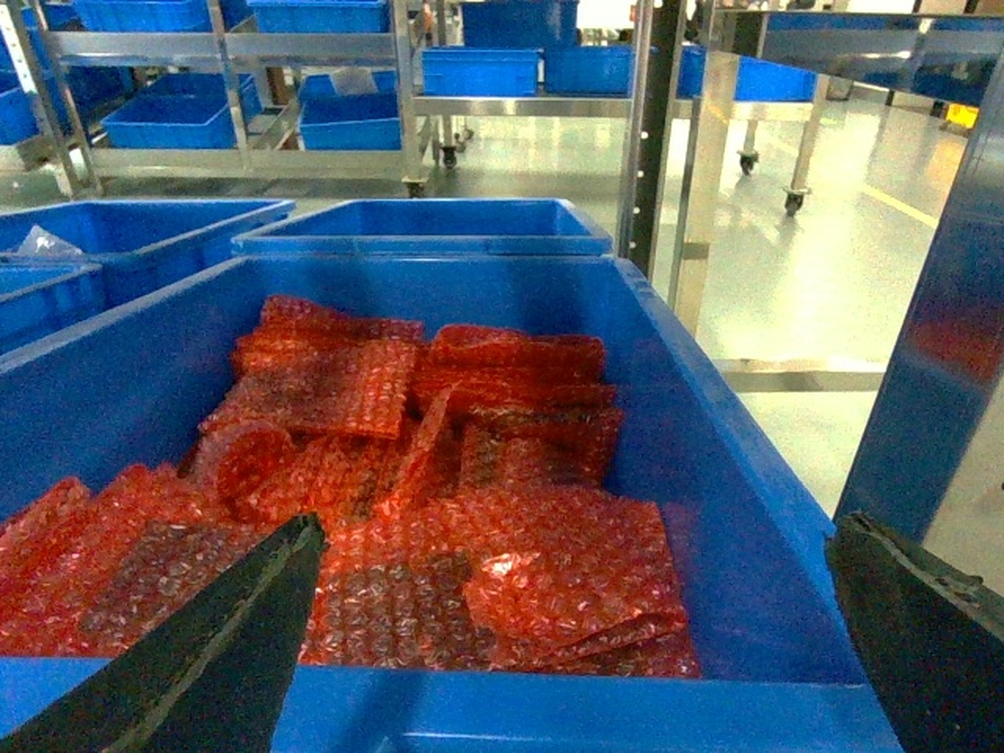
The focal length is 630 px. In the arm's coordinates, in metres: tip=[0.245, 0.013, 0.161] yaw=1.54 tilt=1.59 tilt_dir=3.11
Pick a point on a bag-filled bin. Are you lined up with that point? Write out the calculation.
Bag-filled bin: at (628, 712)
Spot straight below the gripper: (557, 710)
Gap right in the picture ~ 0.014 m
Gap up in the picture ~ -0.001 m
Picture right, in the arm's axes = (cos(yaw), sin(yaw)) = (cos(1.54), sin(1.54)) = (0.031, 1.000)
Picture up, in the arm's axes = (-sin(yaw), cos(yaw)) = (-1.000, 0.031)
Move = gap right * picture right + gap up * picture up = 0.014 * (0.031, 1.000) + (-0.001) * (-1.000, 0.031) = (0.001, 0.014) m
Target = tip + move = (0.245, 0.013) + (0.001, 0.014) = (0.246, 0.027) m
Length of the move = sqrt(0.001**2 + 0.014**2) = 0.014 m
Lined up (within 0.02 m)? 0.014 < 0.02, so yes
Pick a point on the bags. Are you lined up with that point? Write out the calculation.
Bags: at (407, 502)
Spot straight below the gripper: (557, 710)
Gap right in the picture ~ -0.067 m
Gap up in the picture ~ 0.178 m
Picture right, in the arm's axes = (cos(yaw), sin(yaw)) = (cos(1.54), sin(1.54)) = (0.031, 1.000)
Picture up, in the arm's axes = (-sin(yaw), cos(yaw)) = (-1.000, 0.031)
Move = gap right * picture right + gap up * picture up = -0.067 * (0.031, 1.000) + 0.178 * (-1.000, 0.031) = (-0.180, -0.061) m
Target = tip + move = (0.245, 0.013) + (-0.180, -0.061) = (0.065, -0.048) m
Length of the move = sqrt((-0.180)**2 + (-0.061)**2) = 0.190 m
Lined up (within 0.02 m)? 0.190 >= 0.02, so no
